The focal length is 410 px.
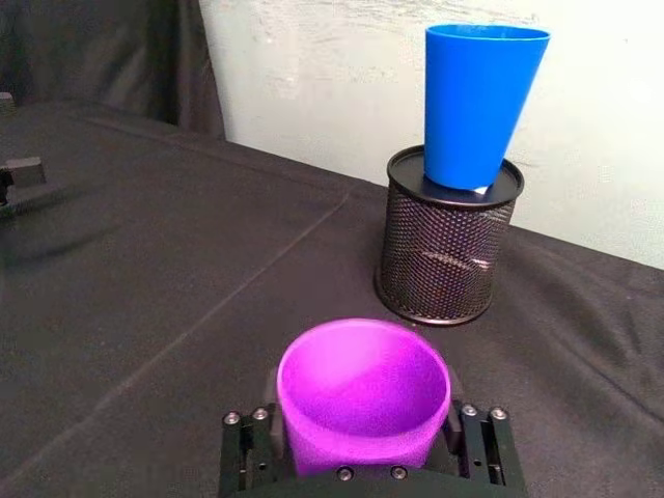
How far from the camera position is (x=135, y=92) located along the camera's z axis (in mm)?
767

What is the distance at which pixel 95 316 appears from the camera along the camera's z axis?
286 millimetres

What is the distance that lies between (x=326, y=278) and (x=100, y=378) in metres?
0.166

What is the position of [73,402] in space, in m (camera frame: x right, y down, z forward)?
(-0.148, 0.088, 0.233)

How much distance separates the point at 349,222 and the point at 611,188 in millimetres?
412

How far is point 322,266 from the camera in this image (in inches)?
13.22

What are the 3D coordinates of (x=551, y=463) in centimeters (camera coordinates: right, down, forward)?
(11.3, 11.0, 20.8)

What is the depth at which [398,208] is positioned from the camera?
0.252 meters

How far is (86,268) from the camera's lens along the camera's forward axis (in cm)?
32.9

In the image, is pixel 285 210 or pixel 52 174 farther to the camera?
pixel 52 174

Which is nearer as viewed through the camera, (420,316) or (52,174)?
(420,316)

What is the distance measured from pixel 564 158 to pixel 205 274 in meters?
0.520

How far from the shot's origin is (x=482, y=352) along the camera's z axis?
0.265 m

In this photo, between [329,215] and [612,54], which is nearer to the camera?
[329,215]

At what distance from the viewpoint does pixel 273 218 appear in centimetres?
39.5

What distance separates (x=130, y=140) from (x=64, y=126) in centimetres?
12.8

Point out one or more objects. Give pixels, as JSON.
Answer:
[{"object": "purple cup", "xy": [361, 390]}]

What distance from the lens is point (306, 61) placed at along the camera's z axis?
0.744 metres
